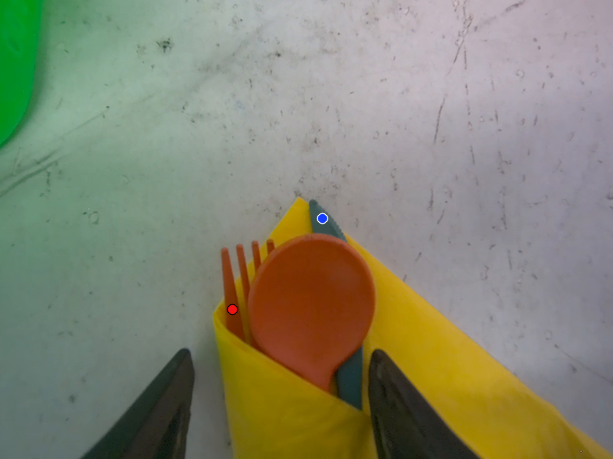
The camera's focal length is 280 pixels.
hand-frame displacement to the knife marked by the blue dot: 2 cm right / 4 cm up / 3 cm forward
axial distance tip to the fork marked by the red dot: 1 cm
